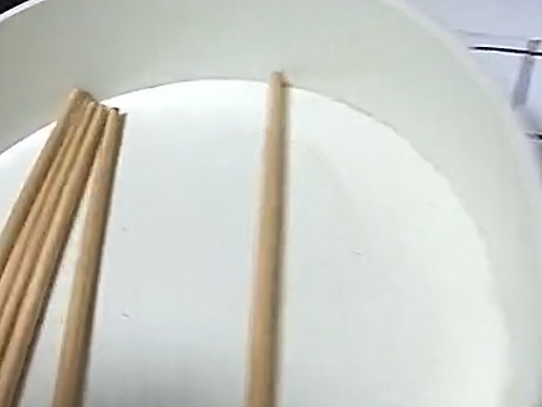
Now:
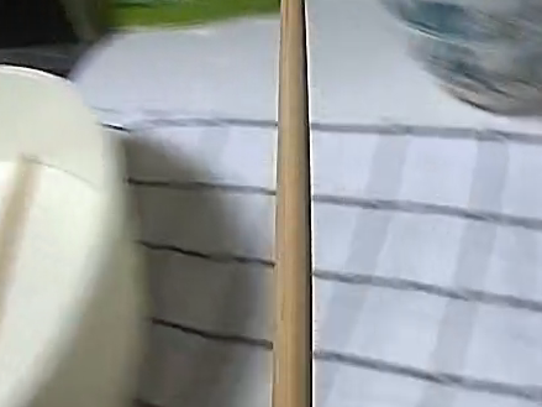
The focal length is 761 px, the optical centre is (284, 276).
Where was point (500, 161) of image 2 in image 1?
out of view
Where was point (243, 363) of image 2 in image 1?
out of view
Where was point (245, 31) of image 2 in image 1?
out of view
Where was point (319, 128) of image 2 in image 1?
out of view
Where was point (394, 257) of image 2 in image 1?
out of view
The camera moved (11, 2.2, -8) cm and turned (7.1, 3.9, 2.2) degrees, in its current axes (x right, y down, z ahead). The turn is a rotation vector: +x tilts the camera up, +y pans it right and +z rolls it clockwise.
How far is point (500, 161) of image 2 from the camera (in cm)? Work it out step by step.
Match in image 1: out of view, so can't triangulate
Estimated depth ≈ 32.0 cm
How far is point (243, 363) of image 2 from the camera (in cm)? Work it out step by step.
Match in image 1: out of view, so can't triangulate
Estimated depth ≈ 30.6 cm
